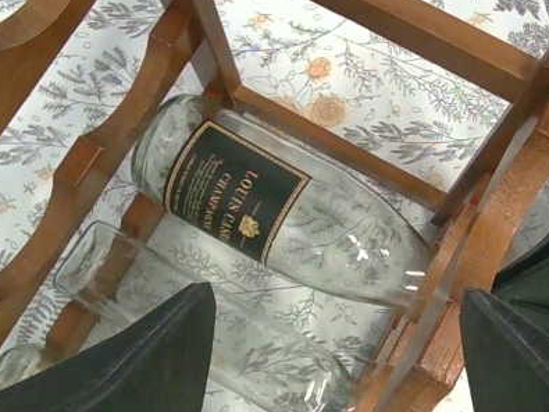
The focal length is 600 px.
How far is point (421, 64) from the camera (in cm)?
50.6
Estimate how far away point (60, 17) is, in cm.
24.1
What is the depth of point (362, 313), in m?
0.460
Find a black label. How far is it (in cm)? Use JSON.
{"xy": [234, 187], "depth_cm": 36.2}
